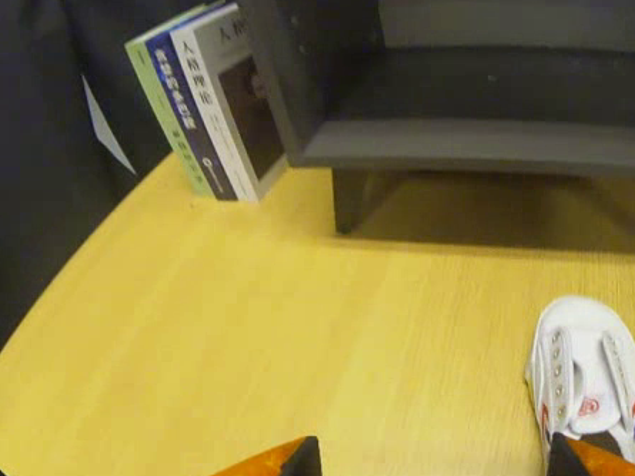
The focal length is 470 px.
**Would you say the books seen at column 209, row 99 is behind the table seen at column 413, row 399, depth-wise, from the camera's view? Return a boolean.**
True

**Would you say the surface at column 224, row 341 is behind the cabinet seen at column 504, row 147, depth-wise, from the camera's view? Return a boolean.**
True

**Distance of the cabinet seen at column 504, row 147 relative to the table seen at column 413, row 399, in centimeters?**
25

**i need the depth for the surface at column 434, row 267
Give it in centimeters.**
44

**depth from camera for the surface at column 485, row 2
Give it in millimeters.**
492

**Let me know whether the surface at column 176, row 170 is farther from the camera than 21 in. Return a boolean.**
True

